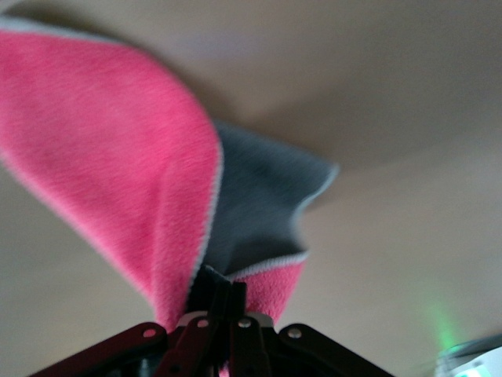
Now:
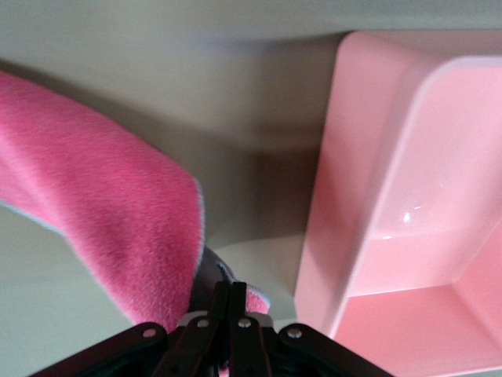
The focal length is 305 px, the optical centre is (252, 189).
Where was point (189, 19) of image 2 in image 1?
out of view
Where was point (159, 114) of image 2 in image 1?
out of view
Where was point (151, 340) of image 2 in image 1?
on the gripper
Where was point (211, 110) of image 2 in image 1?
out of view
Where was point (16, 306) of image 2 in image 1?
[344, 238]
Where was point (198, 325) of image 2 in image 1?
on the gripper
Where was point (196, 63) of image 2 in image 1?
out of view
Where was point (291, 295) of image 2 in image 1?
out of view
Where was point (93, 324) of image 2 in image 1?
[412, 248]
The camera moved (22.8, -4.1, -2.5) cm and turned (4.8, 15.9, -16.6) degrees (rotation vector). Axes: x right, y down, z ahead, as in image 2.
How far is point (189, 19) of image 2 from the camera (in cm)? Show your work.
Match in image 1: out of view, so can't triangulate
Depth ≈ 17.6 cm
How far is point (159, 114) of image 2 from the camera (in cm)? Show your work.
Match in image 1: out of view, so can't triangulate
Depth ≈ 20.8 cm
